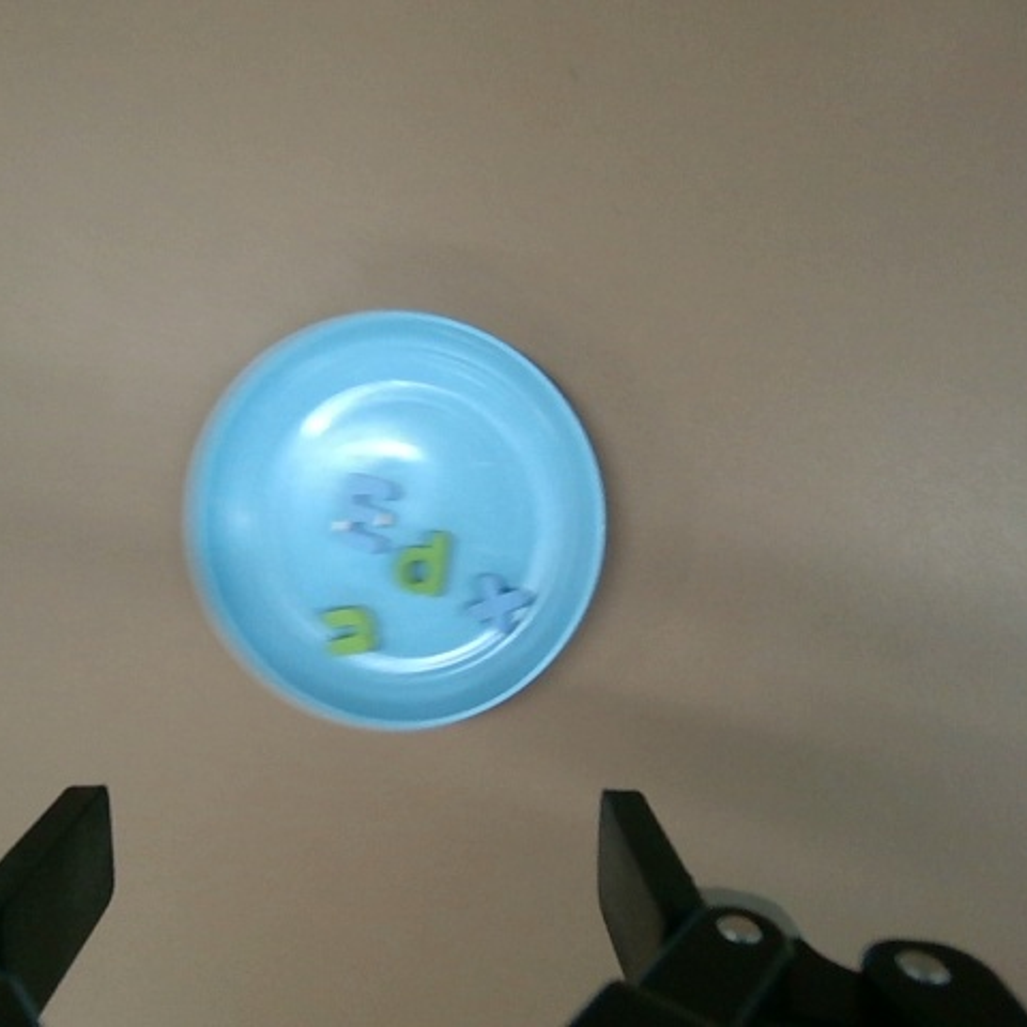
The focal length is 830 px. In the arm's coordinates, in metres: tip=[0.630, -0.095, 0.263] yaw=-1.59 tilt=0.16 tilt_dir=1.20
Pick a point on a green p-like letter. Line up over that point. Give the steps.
Green p-like letter: pixel (422, 565)
Where the gripper would land: (461, 630)
Gap right in the image ≈ -0.019 m
Gap up in the image ≈ 0.033 m
Image right, in the arm's axes = (cos(yaw), sin(yaw)) = (cos(-1.59), sin(-1.59)) = (-0.019, -1.000)
Image up, in the arm's axes = (-sin(yaw), cos(yaw)) = (1.000, -0.019)
Move = gap right · image right + gap up · image up = -0.019 · (-0.019, -1.000) + 0.033 · (1.000, -0.019) = (0.033, 0.018) m
Target = tip + move = (0.630, -0.095) + (0.033, 0.018) = (0.663, -0.077) m
Length of the move = √(0.033² + 0.018²) = 0.038 m
Lined up before moving (within 0.02 m)? 0.038 ≥ 0.02, so no
